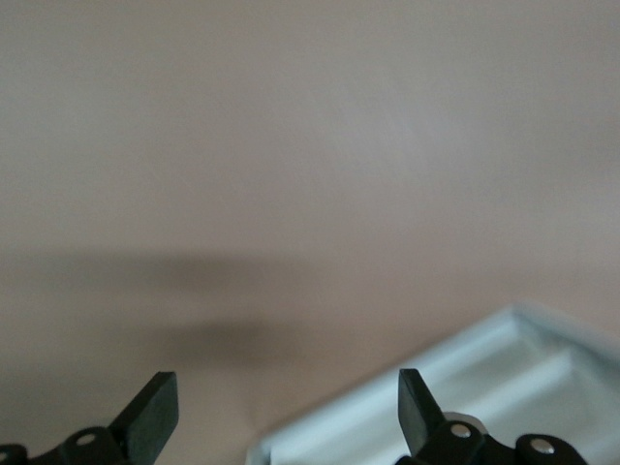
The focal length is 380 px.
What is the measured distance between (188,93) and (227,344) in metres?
0.217

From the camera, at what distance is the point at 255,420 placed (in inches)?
13.70

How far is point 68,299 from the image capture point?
0.320m

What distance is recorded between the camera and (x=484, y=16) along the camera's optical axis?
0.314 meters

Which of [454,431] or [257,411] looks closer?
[454,431]

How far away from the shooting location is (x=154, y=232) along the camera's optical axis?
31.8cm

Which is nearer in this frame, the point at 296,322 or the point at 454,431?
the point at 454,431

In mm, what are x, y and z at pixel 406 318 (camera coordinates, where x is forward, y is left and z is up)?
(345, -86, -75)

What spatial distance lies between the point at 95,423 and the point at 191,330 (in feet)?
0.405

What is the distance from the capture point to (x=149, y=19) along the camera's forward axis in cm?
29.6

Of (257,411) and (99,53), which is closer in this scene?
(99,53)

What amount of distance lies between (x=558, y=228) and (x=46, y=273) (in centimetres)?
45.5

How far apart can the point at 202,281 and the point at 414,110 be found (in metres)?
0.234

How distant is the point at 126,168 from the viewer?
12.19 inches

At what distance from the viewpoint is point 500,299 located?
1.147 ft

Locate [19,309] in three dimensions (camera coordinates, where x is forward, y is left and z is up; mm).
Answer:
(318, 251, -62)

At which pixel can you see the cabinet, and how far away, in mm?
[465, 408], 308 mm

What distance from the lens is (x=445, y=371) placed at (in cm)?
33.0
